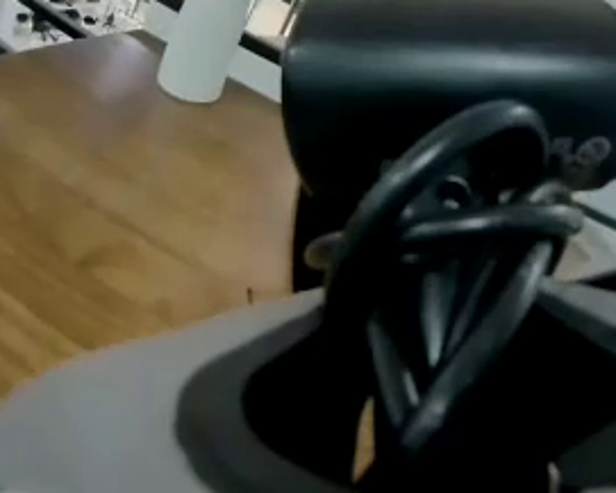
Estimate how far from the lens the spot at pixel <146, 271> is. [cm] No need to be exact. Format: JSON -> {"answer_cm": 29}
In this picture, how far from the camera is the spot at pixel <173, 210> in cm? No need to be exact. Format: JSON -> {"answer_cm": 34}
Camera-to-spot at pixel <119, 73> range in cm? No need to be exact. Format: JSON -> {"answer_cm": 44}
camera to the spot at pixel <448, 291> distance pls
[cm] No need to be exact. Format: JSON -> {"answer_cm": 10}
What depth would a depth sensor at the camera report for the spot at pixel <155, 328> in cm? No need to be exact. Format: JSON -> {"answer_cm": 27}
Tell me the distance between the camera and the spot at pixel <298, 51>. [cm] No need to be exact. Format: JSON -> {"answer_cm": 9}
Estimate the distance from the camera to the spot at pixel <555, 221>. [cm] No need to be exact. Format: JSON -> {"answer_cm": 8}
